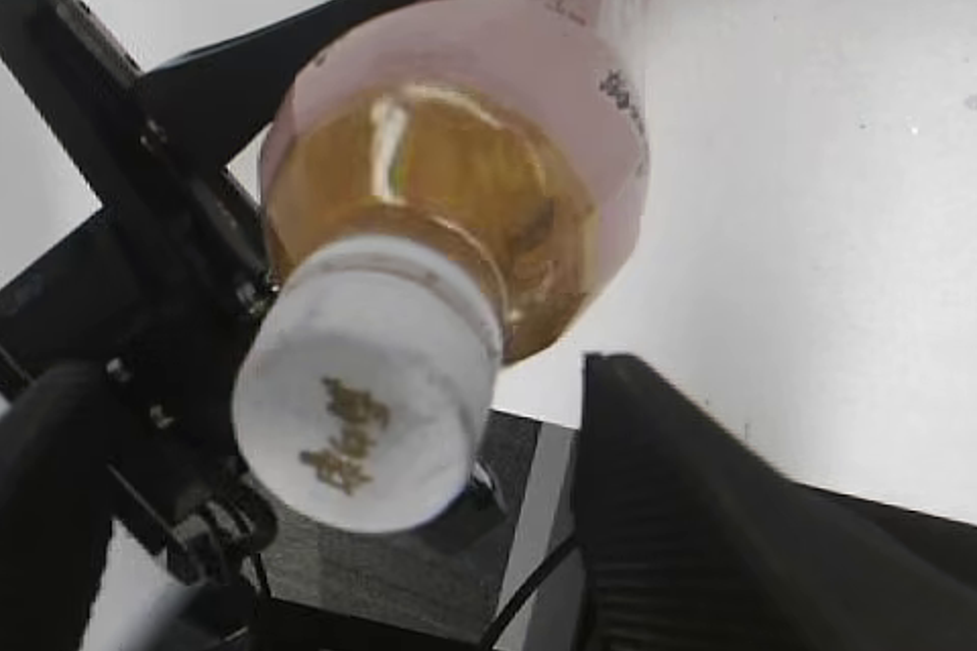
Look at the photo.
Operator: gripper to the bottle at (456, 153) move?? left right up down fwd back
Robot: Right 17mm; up 22mm; forward 37mm
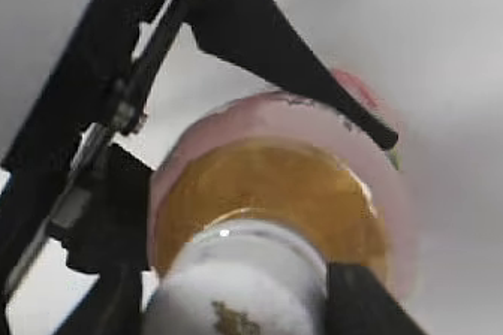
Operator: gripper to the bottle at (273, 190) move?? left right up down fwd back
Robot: Right 9mm; up 3mm; forward 43mm
